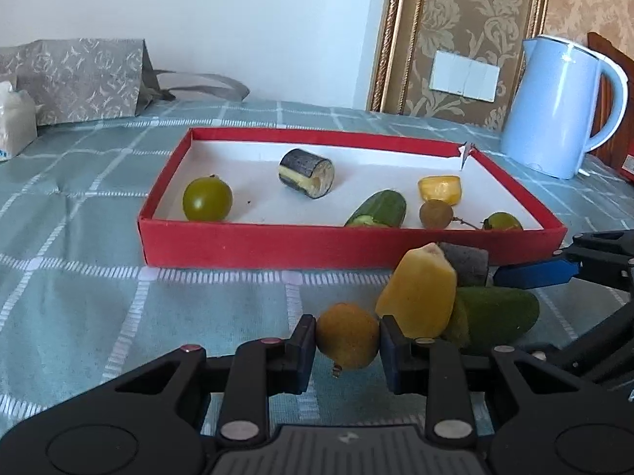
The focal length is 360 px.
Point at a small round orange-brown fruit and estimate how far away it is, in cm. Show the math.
Position in the image: (347, 335)
Edges: (338, 303), (359, 368)
Apparent size = √((359 − 338)² + (368 − 303)²) = 68 px
Actual size ≈ 2.7 cm
Distance from the camera = focal length × actual size / apparent size = 360 × 2.7 / 68 = 14.3 cm
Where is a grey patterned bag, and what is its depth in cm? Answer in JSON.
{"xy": [75, 79], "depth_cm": 37.8}
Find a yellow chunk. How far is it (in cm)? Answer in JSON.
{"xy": [419, 292], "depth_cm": 17.3}
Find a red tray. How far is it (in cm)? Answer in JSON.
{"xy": [274, 249], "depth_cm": 20.8}
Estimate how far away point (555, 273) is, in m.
0.21
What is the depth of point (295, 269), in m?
0.22
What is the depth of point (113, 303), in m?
0.17
